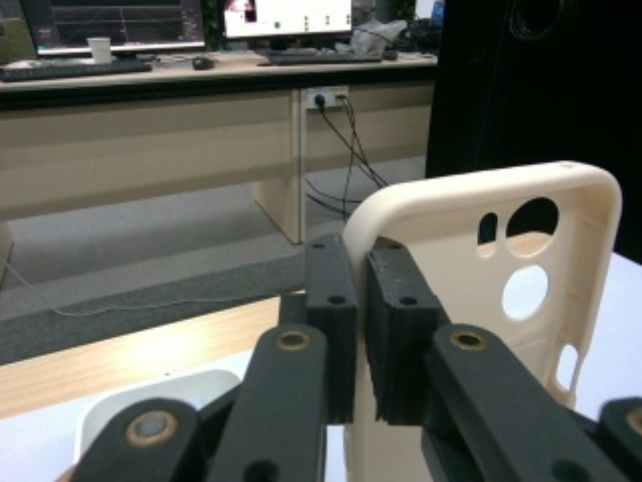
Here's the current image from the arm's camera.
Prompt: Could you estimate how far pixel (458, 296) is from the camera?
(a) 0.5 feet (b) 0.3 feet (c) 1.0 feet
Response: (a)

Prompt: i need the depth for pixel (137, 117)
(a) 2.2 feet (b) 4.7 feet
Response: (b)

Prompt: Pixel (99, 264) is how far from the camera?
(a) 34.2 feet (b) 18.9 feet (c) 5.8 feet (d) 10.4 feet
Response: (c)

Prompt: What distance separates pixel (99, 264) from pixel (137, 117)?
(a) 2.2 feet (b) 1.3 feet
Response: (a)

